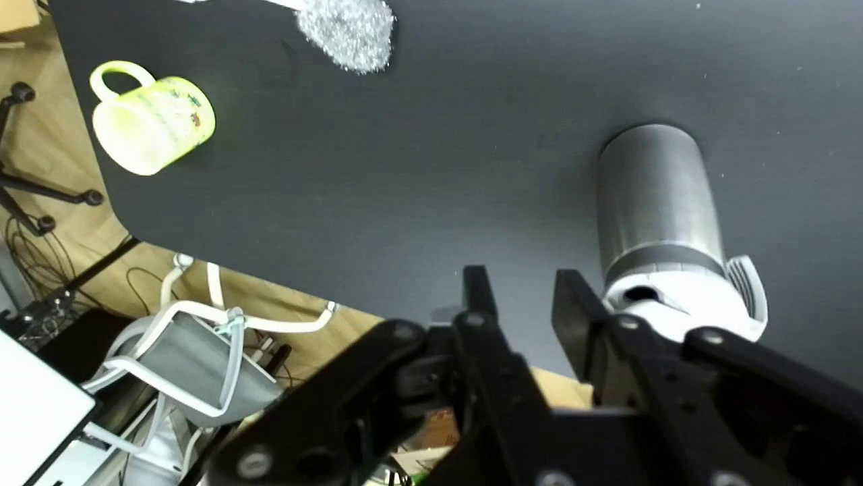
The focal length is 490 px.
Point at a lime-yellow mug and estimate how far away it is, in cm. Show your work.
Location: (154, 122)
Edges: (114, 61), (178, 158)
Apparent span = sqrt((178 - 114)**2 + (158 - 61)**2) = 116 px
Real span ~ 13.2 cm
Depth = focal length * real span / apparent span = 490 * 13.2 / 116 = 55.8 cm
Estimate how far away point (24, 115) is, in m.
2.014
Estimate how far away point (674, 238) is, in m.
0.328
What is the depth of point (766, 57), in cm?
42.2
